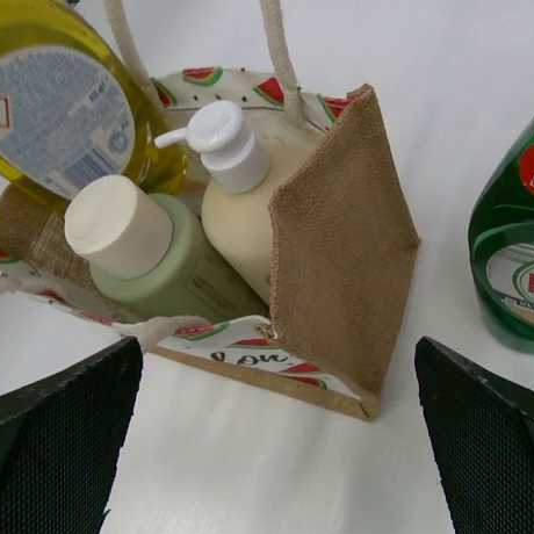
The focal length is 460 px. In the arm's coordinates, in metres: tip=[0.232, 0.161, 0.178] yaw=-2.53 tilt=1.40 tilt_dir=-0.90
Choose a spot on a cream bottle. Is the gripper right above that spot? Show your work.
Cream bottle: pixel (154, 264)
Spot straight below the gripper: (369, 439)
Offset right in the picture ~ -0.090 m
Offset up in the picture ~ 0.078 m
Picture right, in the arm's axes = (cos(yaw), sin(yaw)) = (cos(-2.53), sin(-2.53)) = (-0.819, -0.574)
Picture up, in the arm's axes = (-sin(yaw), cos(yaw)) = (0.574, -0.819)
Move = offset right * picture right + offset up * picture up = -0.090 * (-0.819, -0.574) + 0.078 * (0.574, -0.819) = (0.118, -0.012) m
Target = tip + move = (0.232, 0.161) + (0.118, -0.012) = (0.350, 0.149) m
Length of the move = sqrt(0.118**2 + (-0.012)**2) = 0.119 m
Lined up (within 0.02 m)? 0.119 >= 0.02, so no
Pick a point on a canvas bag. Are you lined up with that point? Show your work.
Canvas bag: pixel (346, 243)
Spot straight below the gripper: (369, 439)
Offset right in the picture ~ 0.011 m, after correcting for the viewing angle (in raw pixels, the point is left of the landing spot)
Offset up in the picture ~ 0.092 m
Picture right, in the arm's axes = (cos(yaw), sin(yaw)) = (cos(-2.53), sin(-2.53)) = (-0.819, -0.574)
Picture up, in the arm's axes = (-sin(yaw), cos(yaw)) = (0.574, -0.819)
Move = offset right * picture right + offset up * picture up = 0.011 * (-0.819, -0.574) + 0.092 * (0.574, -0.819) = (0.044, -0.082) m
Target = tip + move = (0.232, 0.161) + (0.044, -0.082) = (0.276, 0.079) m
Length of the move = sqrt(0.044**2 + (-0.082)**2) = 0.093 m
Lined up (within 0.02 m)? 0.093 >= 0.02, so no
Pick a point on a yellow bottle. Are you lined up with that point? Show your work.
Yellow bottle: pixel (17, 78)
Spot straight below the gripper: (369, 439)
Offset right in the picture ~ -0.126 m
Offset up in the picture ~ 0.144 m
Picture right, in the arm's axes = (cos(yaw), sin(yaw)) = (cos(-2.53), sin(-2.53)) = (-0.819, -0.574)
Picture up, in the arm's axes = (-sin(yaw), cos(yaw)) = (0.574, -0.819)
Move = offset right * picture right + offset up * picture up = -0.126 * (-0.819, -0.574) + 0.144 * (0.574, -0.819) = (0.186, -0.046) m
Target = tip + move = (0.232, 0.161) + (0.186, -0.046) = (0.418, 0.115) m
Length of the move = sqrt(0.186**2 + (-0.046)**2) = 0.192 m
Lined up (within 0.02 m)? 0.192 >= 0.02, so no
